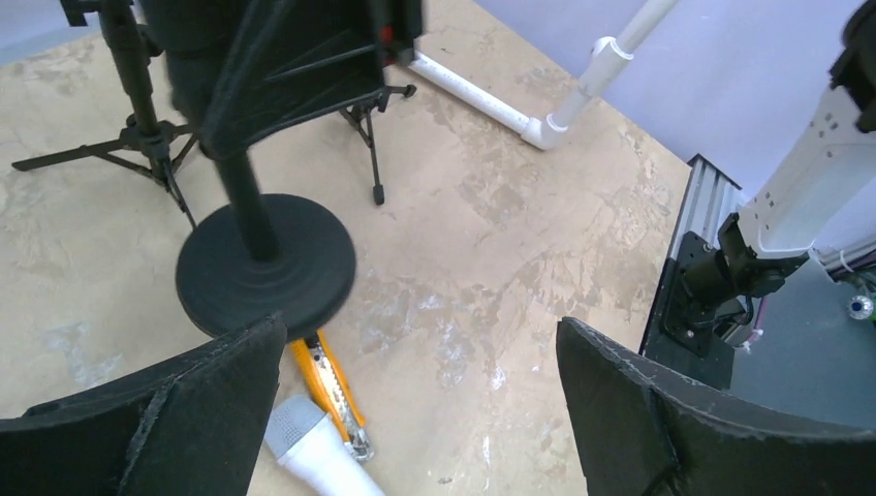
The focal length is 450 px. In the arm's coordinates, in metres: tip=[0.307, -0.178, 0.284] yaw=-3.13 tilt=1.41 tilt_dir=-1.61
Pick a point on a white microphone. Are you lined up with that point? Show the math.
White microphone: pixel (302, 438)
Spot straight below the gripper: (334, 438)
Error right in the image ≈ -0.024 m
Error up in the image ≈ -0.003 m
Image right, in the arm's axes = (cos(yaw), sin(yaw)) = (cos(-3.13), sin(-3.13)) = (-1.000, -0.012)
Image up, in the arm's axes = (-sin(yaw), cos(yaw)) = (0.012, -1.000)
Move = error right * image right + error up * image up = -0.024 * (-1.000, -0.012) + (-0.003) * (0.012, -1.000) = (0.024, 0.003) m
New position = tip + move = (0.307, -0.178) + (0.024, 0.003) = (0.331, -0.175) m
Length of the move = sqrt(0.024^2 + 0.003^2) = 0.024 m
Lined up (within 0.02 m)? 0.024 >= 0.02, so no
